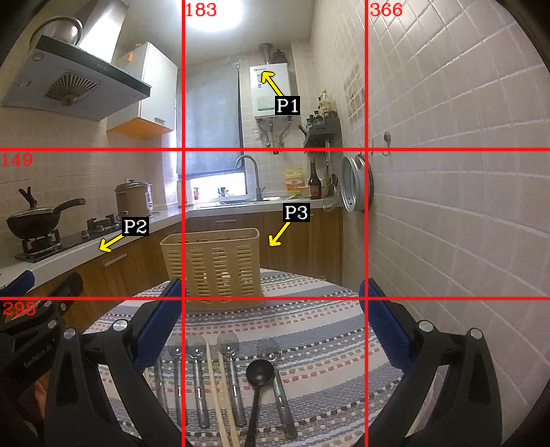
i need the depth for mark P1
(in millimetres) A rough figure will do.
1558

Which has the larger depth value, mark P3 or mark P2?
mark P3

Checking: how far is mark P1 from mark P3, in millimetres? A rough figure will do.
1498

